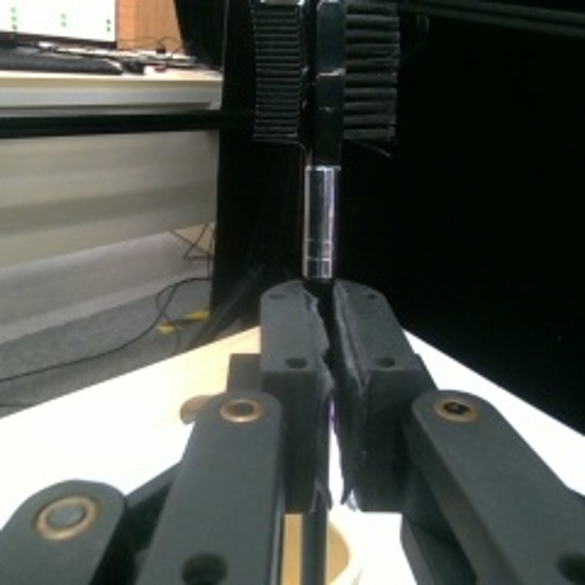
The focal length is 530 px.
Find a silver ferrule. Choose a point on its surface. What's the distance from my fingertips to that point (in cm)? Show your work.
Where the fingertips would meet: pixel (314, 328), depth ~ 11.4 cm
Silver ferrule: pixel (320, 176), depth ~ 10.0 cm
Ahead = object depth - fingertip depth = 10.0 - 11.4 = -1.4 cm
Right of the fingertips ~ 0.0 cm
Down from the fingertips ~ -2.9 cm
Straight-line distance = sqrt(ahead**2 + right**2 + down**2) = sqrt((-1.4)**2 + 0.0**2 + (-2.9)**2) = 3.2 cm
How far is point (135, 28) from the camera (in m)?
1.939
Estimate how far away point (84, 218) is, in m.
1.533
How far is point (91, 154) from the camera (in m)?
1.462
